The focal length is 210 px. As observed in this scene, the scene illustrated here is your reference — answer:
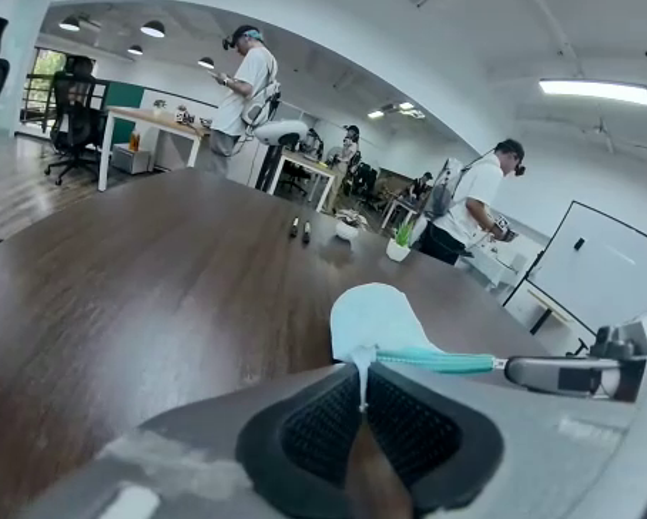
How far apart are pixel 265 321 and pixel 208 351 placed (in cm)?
7.2

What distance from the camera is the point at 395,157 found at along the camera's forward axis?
5.080 metres

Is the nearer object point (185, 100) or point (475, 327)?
point (475, 327)

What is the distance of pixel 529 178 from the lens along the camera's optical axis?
222.1 centimetres

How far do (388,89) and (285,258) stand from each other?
305.6cm

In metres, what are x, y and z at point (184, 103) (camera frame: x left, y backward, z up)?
(1.605, -1.919, 1.697)

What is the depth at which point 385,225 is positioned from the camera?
460.4 cm

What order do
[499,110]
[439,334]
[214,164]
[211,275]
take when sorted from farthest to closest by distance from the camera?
[499,110], [214,164], [439,334], [211,275]

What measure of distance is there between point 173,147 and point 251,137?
141.0 cm

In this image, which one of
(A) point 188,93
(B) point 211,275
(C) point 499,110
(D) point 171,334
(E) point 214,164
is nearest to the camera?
(D) point 171,334

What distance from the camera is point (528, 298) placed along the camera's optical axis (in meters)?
2.069

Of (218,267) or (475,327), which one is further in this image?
(475,327)

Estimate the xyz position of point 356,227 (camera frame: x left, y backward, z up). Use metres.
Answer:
(-0.087, -0.556, 0.085)

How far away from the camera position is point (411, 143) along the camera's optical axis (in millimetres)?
4760

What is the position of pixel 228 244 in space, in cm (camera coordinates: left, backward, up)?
(15.5, -34.5, 2.4)

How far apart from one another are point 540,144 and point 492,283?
241.4 cm

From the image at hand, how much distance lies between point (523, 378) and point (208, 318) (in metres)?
0.305

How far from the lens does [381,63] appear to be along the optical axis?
6.509ft

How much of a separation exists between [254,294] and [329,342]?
0.365 feet

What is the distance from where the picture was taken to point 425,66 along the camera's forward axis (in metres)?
1.989

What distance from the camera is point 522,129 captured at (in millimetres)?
2326

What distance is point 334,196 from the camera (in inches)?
138.51

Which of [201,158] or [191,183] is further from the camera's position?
[201,158]
